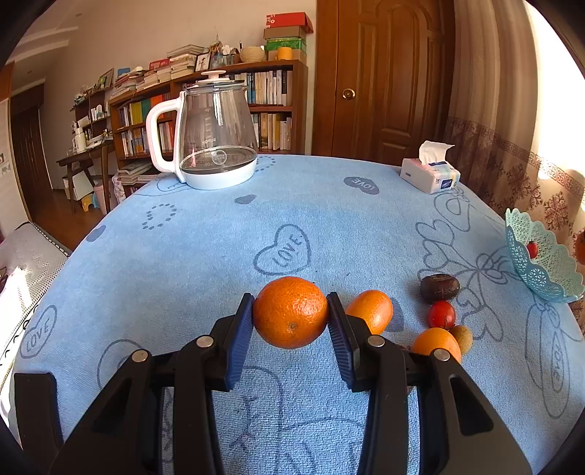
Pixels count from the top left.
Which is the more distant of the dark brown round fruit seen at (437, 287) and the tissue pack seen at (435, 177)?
tissue pack
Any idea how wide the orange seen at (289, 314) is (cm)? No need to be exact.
4
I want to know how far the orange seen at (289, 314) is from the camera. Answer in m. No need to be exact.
0.10
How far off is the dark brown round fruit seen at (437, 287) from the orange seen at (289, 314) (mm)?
149
